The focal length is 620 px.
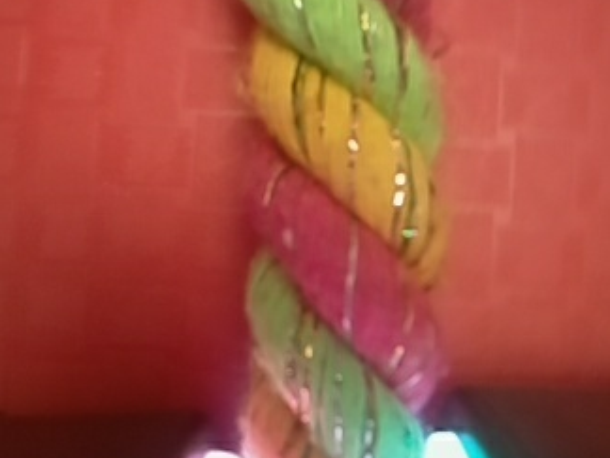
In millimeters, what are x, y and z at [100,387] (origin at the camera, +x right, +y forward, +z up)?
(-22, 65, -17)

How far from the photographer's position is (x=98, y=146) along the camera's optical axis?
0.07m

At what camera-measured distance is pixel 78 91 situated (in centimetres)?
6.5

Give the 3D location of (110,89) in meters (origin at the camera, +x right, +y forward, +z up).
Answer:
(-0.020, 0.065, 0.015)

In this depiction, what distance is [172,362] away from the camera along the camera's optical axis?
0.07 m

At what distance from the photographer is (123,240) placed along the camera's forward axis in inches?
2.56

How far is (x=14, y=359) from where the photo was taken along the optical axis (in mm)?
65

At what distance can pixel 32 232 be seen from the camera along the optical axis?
0.07 metres

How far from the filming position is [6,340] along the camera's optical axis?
0.07 m

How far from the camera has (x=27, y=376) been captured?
65 mm

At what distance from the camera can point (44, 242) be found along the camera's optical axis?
0.213ft
